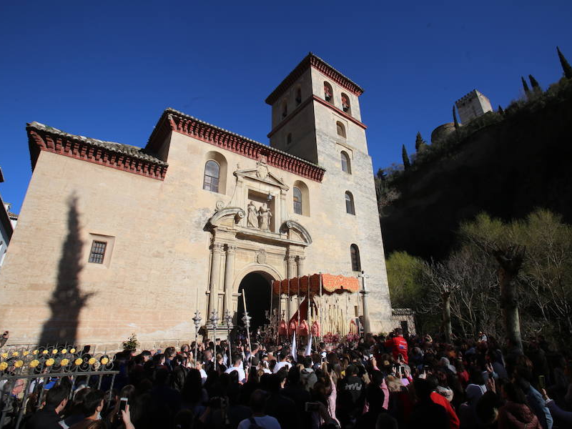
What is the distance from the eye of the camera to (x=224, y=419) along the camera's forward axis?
361 centimetres

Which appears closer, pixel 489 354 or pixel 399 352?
pixel 489 354

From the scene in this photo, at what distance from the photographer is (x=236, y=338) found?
45.5 feet

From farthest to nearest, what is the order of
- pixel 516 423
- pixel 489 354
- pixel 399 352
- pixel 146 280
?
pixel 146 280 > pixel 399 352 > pixel 489 354 > pixel 516 423

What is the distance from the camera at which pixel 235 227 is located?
14.9m

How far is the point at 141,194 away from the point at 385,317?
1502cm

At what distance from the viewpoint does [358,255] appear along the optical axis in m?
19.2

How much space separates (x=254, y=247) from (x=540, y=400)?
499 inches

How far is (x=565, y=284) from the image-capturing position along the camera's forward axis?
17892 mm

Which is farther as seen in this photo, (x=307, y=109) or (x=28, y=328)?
(x=307, y=109)

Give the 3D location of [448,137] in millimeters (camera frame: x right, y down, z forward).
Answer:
(22559, -10660, 41868)

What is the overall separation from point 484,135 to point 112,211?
135ft

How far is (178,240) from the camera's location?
13371 mm

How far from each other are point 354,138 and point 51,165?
1917cm

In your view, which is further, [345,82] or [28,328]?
[345,82]

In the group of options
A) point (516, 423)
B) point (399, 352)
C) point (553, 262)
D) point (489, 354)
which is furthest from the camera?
point (553, 262)

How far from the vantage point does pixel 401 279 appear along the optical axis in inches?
1150

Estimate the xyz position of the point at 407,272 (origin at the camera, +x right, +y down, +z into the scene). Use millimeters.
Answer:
(12047, 5742, 29894)

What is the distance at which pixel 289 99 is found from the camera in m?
25.4

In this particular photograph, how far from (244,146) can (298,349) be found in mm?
10901

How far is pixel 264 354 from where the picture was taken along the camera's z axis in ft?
28.0

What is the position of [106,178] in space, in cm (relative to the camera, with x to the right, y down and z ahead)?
(-753, -152, 1292)

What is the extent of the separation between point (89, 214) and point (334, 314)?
12191mm
